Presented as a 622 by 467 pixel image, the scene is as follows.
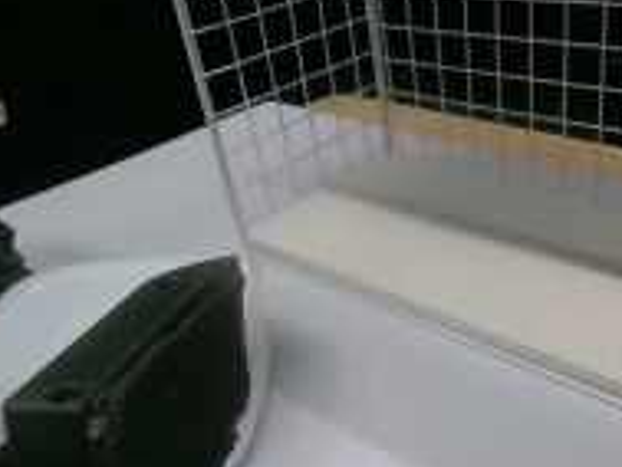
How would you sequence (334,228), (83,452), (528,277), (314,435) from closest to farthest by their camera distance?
1. (83,452)
2. (314,435)
3. (528,277)
4. (334,228)

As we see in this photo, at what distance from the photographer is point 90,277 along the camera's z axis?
0.382 m

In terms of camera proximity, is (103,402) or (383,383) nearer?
(103,402)

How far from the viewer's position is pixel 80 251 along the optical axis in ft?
1.805

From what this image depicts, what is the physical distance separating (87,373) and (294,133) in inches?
25.20

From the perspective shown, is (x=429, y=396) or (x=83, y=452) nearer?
(x=83, y=452)

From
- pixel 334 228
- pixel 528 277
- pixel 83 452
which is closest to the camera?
pixel 83 452

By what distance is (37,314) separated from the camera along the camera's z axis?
0.367 meters

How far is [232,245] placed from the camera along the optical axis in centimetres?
52.3

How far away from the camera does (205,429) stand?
8.4 cm

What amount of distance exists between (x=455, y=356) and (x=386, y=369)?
0.122 ft

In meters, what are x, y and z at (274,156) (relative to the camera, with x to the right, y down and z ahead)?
(-0.029, -0.068, 0.656)

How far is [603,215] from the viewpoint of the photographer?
442mm

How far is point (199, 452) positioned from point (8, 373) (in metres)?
0.280

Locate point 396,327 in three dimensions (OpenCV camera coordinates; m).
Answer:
(0.049, 0.053, 0.404)

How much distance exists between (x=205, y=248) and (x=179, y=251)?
1.9 cm

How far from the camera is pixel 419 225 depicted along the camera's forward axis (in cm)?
47.3

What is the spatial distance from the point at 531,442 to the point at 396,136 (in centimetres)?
39.4

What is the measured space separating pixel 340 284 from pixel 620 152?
0.274 m

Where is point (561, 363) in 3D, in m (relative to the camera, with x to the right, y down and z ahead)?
(0.122, 0.064, 0.334)

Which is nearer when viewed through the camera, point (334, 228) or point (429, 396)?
point (429, 396)

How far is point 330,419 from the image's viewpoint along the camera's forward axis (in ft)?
1.144

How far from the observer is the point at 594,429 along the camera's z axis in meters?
0.307
